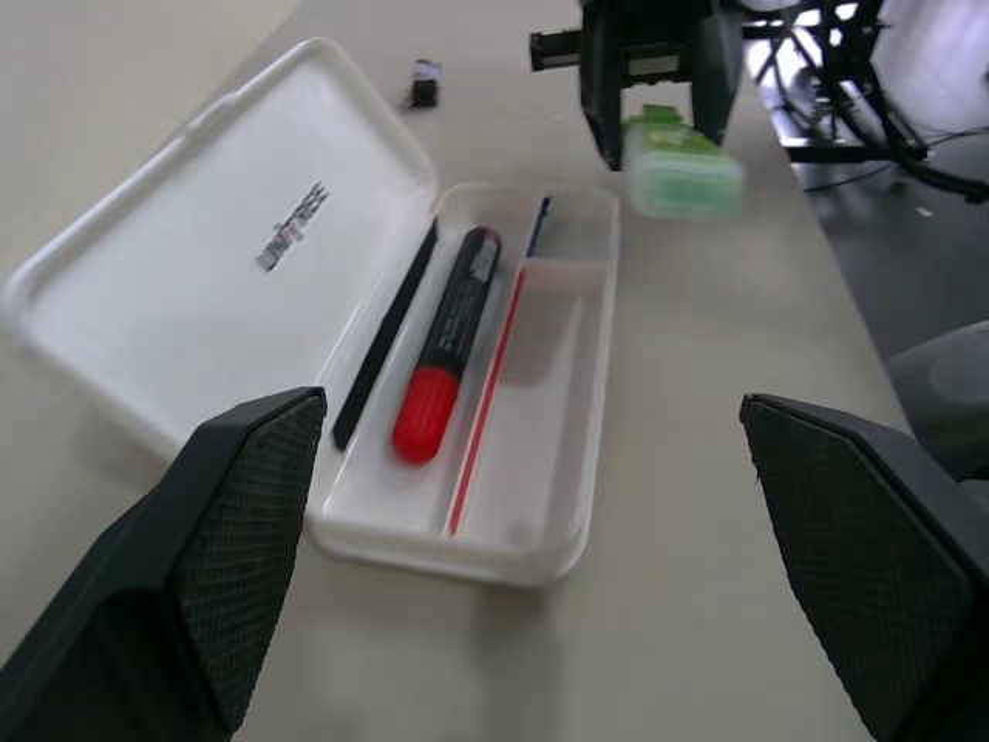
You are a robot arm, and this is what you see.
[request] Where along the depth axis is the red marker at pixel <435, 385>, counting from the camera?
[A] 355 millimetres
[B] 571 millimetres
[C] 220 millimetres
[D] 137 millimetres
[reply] C
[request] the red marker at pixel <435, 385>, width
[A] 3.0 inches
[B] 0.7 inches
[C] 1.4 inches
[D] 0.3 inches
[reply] B
